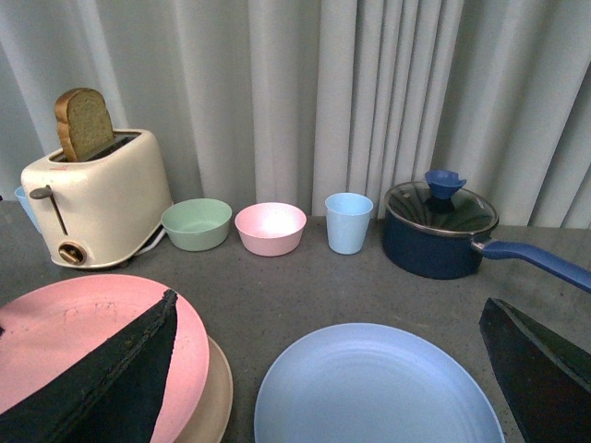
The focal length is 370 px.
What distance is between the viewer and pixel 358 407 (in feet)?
1.192

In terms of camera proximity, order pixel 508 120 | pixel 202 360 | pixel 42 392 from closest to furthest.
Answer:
1. pixel 42 392
2. pixel 202 360
3. pixel 508 120

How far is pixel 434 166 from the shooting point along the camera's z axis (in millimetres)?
672

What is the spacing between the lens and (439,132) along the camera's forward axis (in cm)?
63.6

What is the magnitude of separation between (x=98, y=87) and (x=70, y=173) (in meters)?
0.233

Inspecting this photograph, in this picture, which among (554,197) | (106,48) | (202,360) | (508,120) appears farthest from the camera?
(554,197)

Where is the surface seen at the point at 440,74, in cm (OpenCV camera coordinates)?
(22.4, -23.4, 56.3)

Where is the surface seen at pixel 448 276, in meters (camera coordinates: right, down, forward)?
(0.226, 0.075, 0.544)

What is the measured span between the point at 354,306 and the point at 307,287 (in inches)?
2.86

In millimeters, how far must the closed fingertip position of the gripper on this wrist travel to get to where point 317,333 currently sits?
330

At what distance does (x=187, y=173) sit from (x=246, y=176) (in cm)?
11.8

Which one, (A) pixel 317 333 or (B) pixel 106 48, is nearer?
(A) pixel 317 333

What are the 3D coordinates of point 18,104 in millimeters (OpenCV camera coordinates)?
(-504, -221, 663)

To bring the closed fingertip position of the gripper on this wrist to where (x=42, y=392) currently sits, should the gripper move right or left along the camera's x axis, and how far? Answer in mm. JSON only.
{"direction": "left", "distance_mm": 53}

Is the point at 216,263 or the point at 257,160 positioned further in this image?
the point at 257,160

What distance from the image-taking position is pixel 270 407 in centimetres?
34.6

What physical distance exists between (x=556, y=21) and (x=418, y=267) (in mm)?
411

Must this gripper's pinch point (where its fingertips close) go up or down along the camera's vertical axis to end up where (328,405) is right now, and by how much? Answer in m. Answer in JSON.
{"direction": "down", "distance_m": 0.156}

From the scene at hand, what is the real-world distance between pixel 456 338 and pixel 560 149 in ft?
1.336

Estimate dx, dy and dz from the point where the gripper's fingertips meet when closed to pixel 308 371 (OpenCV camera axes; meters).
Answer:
(0.006, 0.134, 0.293)

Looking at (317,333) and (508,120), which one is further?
(508,120)

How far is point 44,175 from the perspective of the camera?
47.5cm

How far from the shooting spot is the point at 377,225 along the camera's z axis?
67.8cm

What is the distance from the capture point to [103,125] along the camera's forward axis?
0.590 meters

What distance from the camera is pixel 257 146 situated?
656 mm

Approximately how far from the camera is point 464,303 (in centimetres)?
50.5

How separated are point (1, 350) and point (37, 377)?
0.044 meters
